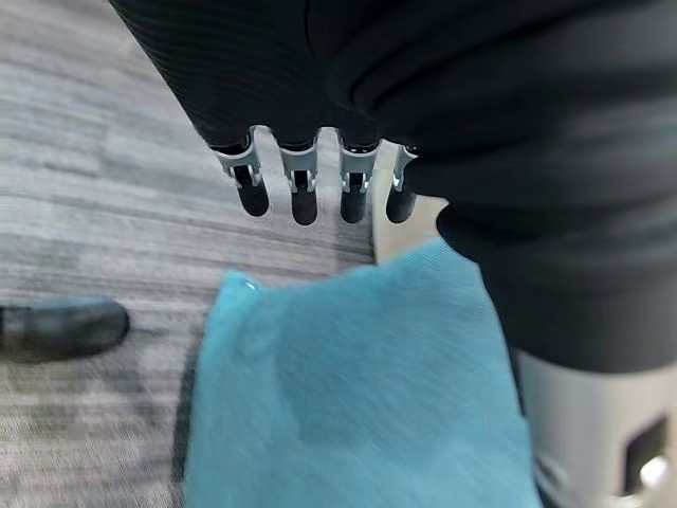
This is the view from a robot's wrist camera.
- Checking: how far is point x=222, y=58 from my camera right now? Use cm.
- Roughly 7 centimetres.
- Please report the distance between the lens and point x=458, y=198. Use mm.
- It's roughly 62 millimetres from the lens.
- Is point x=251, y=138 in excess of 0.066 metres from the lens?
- yes
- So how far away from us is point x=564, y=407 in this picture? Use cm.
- It's roughly 6 centimetres from the lens.
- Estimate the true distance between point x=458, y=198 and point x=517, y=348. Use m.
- Straight line: 0.03 metres.
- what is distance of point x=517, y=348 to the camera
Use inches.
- Around 3 inches.
